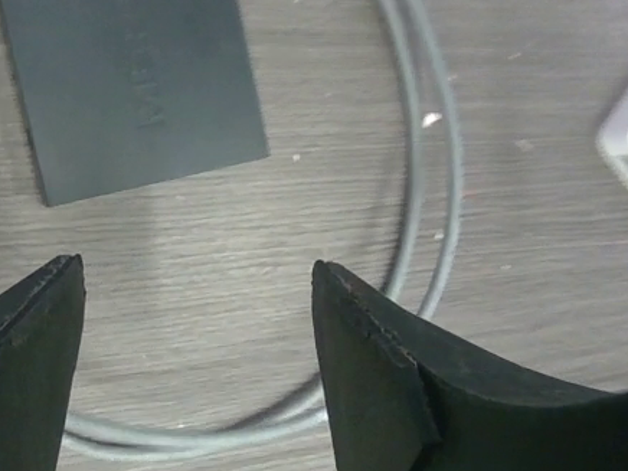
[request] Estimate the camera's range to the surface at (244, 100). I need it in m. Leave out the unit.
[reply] 0.269
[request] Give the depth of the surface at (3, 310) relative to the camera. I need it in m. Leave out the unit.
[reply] 0.102
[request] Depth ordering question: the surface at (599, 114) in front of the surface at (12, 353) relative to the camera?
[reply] no
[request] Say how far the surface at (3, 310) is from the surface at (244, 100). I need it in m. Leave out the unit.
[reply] 0.184
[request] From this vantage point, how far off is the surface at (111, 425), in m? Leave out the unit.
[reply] 0.276
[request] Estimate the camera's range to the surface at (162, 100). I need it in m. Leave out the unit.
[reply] 0.252
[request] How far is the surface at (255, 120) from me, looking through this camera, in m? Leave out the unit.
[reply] 0.273
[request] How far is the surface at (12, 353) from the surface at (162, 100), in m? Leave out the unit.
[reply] 0.178
